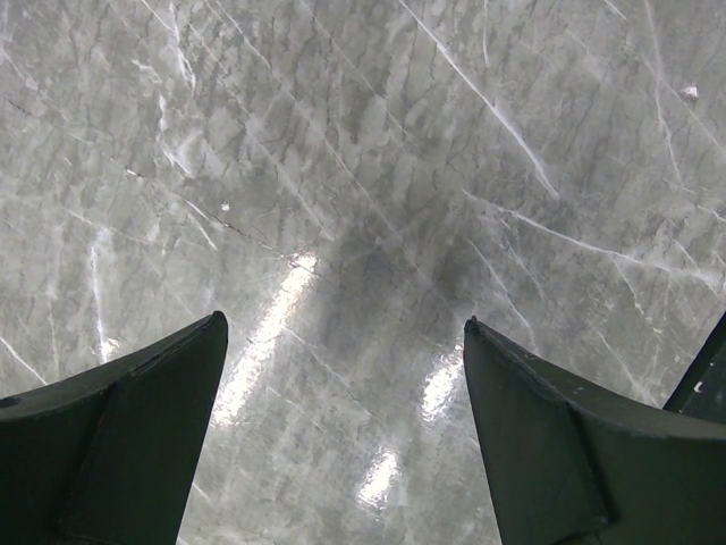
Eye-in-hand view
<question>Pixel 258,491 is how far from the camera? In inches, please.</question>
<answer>I'd say 9.8 in.</answer>
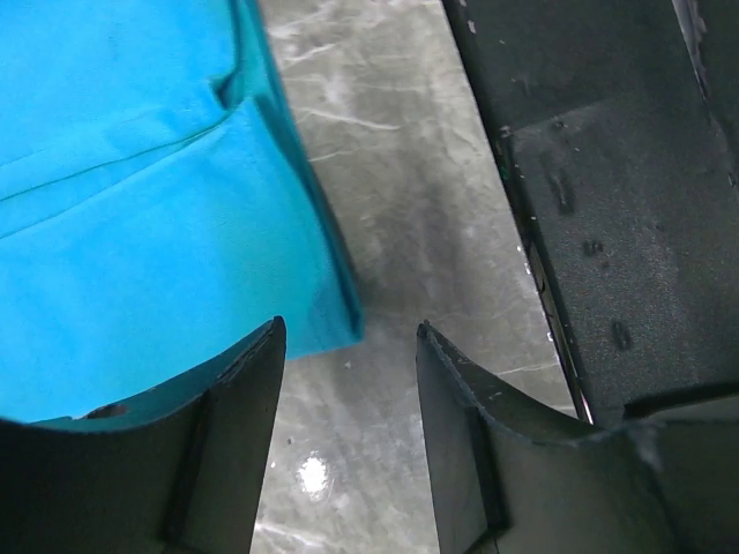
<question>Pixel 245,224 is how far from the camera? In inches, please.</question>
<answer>I'd say 7.6 in.</answer>
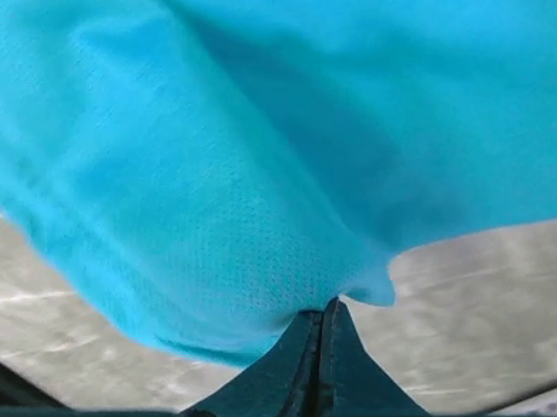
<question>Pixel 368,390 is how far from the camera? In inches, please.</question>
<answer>I'd say 3.3 in.</answer>
